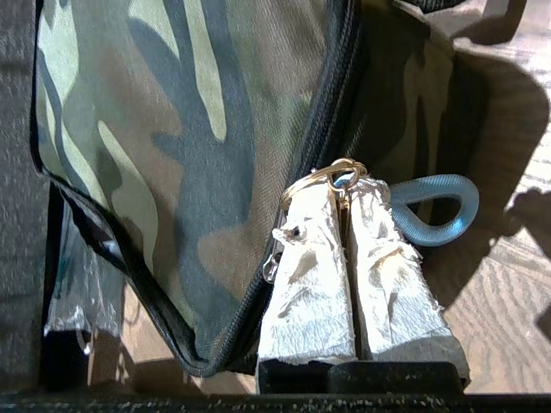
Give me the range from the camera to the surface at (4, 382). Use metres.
The surface at (4, 382) sits about 0.802 m away.

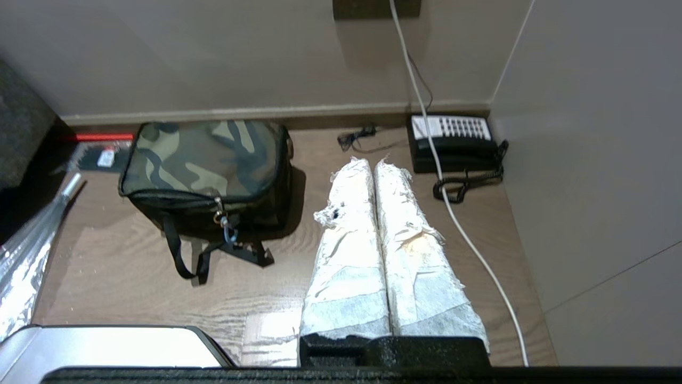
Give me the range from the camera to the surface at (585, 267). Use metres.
The surface at (585, 267) sits about 0.552 m away.

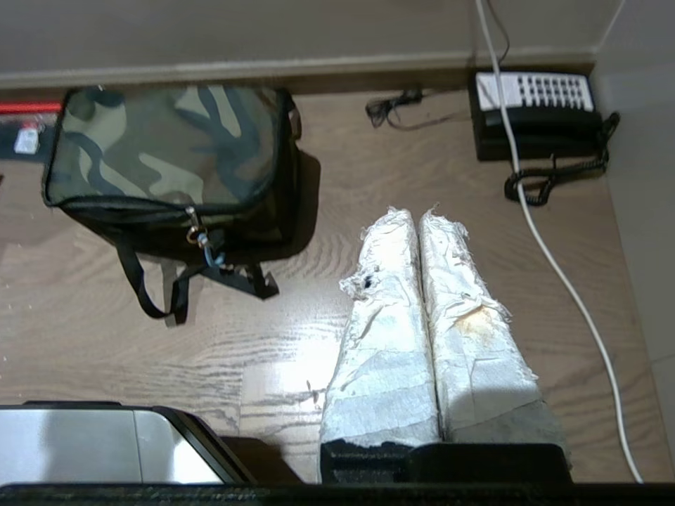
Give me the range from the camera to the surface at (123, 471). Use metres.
The surface at (123, 471) sits about 0.425 m away.

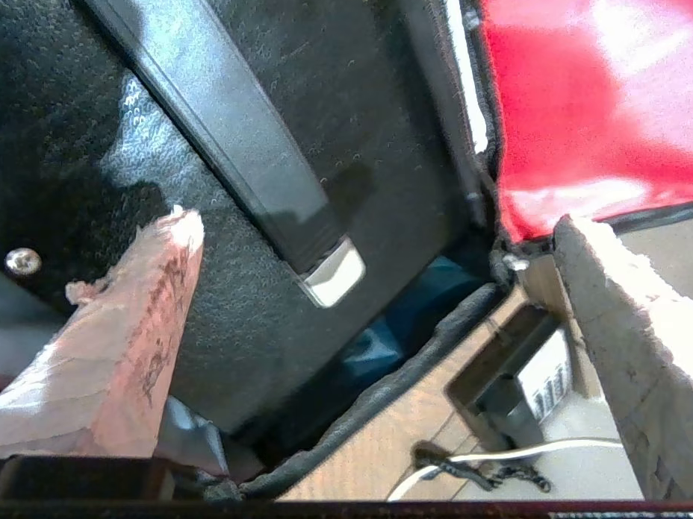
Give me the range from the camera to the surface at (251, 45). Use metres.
The surface at (251, 45) sits about 0.147 m away.

